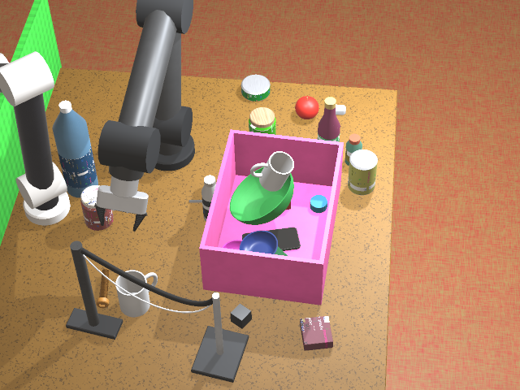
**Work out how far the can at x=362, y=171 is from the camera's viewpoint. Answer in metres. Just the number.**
2.81

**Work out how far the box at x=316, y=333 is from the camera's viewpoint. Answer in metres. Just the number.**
2.57

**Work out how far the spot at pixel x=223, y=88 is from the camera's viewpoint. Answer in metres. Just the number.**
3.16

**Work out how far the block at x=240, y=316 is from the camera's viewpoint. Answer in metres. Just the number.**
2.59

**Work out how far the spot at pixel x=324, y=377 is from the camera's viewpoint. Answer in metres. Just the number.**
2.52

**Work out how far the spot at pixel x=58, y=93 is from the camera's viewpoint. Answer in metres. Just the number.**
3.16

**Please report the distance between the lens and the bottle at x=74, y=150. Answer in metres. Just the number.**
2.75

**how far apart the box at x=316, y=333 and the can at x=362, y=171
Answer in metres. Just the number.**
0.48

